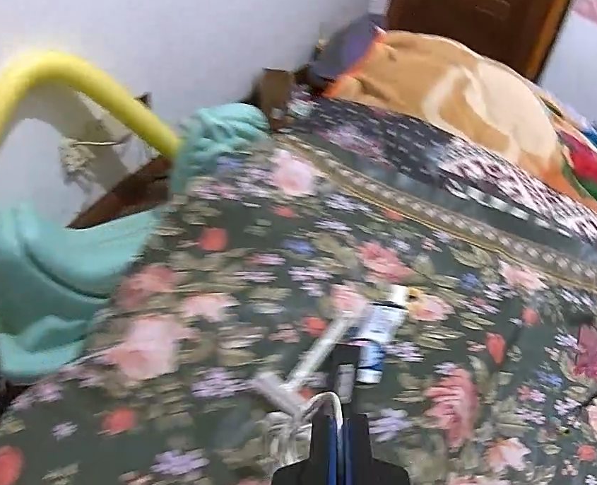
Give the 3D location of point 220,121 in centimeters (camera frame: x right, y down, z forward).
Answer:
(-13.3, -20.5, 70.7)

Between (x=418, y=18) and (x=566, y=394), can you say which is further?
(x=418, y=18)

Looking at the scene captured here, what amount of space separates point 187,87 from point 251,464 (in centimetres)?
123.0

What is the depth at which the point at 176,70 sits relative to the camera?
116.1 centimetres

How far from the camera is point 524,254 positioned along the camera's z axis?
0.449 metres

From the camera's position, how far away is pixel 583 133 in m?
0.909

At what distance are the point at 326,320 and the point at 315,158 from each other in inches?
8.81

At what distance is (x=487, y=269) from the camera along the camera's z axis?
0.429 metres

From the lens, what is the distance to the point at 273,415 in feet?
0.869

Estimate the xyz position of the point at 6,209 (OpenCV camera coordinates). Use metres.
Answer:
(-0.481, -0.076, 0.600)

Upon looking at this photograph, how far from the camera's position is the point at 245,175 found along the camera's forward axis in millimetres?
443

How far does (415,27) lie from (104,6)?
2226 millimetres

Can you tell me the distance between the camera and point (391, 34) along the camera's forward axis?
718mm

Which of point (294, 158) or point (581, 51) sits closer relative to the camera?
point (294, 158)

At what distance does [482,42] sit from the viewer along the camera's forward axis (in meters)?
2.354

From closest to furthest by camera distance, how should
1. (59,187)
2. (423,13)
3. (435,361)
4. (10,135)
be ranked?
(435,361) → (10,135) → (59,187) → (423,13)

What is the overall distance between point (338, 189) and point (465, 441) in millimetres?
300
